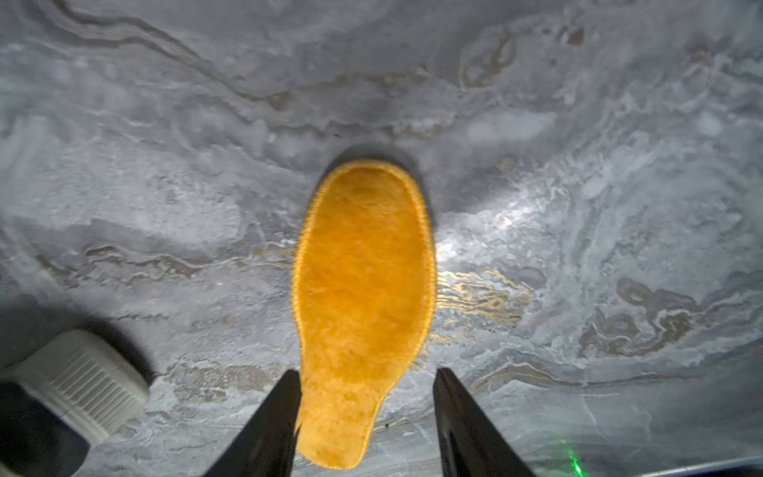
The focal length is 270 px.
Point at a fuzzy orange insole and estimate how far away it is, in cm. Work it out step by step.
Pixel: (364, 292)
Endpoints: (294, 314), (432, 314)
Apparent span = 432 − 294 = 138 px
Physical span ≈ 7.8 cm
Depth = focal length × physical span / apparent span = 270 × 7.8 / 138 = 15.3 cm
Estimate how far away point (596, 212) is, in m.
0.12
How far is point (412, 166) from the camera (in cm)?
12.2
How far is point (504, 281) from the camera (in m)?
0.14
